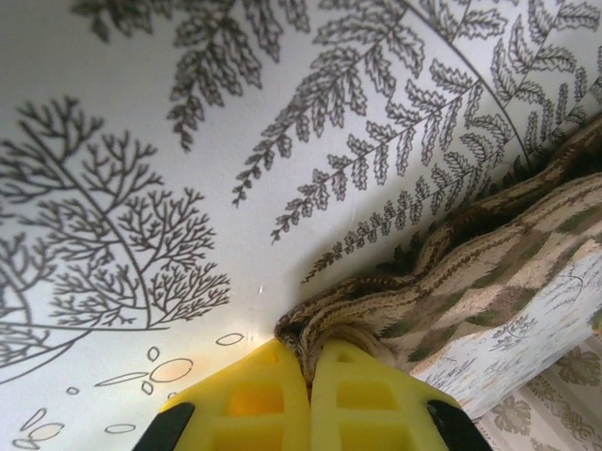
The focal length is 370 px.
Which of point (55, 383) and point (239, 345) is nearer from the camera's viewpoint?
point (55, 383)

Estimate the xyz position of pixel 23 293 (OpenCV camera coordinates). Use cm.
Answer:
(-3.8, 0.9, 5.0)

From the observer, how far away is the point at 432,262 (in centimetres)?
9.0

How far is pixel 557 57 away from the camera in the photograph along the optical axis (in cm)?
7.0

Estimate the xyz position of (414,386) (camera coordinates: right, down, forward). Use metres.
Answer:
(0.020, 0.030, 0.067)

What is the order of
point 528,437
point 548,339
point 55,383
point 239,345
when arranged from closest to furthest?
point 55,383 < point 239,345 < point 548,339 < point 528,437

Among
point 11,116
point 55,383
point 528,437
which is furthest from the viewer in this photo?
point 528,437

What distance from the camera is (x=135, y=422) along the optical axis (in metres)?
0.087

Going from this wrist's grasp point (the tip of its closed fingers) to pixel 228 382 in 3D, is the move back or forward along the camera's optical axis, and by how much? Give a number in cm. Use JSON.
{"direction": "back", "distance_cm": 2.3}

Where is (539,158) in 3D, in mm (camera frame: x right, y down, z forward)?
(61, -18, 94)

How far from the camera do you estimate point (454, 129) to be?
7.0cm

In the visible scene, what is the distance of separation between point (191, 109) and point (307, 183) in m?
0.023

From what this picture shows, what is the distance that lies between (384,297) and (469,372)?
0.227m

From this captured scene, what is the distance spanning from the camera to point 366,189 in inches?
2.73

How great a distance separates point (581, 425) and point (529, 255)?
0.692 metres

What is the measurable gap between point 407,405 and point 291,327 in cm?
3.3

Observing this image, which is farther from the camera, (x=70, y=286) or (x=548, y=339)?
(x=548, y=339)

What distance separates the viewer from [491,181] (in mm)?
90

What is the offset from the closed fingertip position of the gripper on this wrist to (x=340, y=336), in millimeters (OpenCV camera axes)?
(7, -8, -6)

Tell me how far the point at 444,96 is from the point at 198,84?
0.042 metres

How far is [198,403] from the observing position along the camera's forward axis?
0.208 feet

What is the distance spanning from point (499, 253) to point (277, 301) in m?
0.056

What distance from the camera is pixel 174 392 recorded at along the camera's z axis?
8.6 cm

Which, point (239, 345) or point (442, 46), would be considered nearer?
point (442, 46)

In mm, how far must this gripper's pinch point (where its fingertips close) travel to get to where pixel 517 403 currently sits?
712

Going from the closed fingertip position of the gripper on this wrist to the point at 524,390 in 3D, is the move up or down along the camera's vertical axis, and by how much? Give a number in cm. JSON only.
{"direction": "down", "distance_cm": 25.4}

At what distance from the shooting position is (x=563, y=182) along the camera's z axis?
90mm
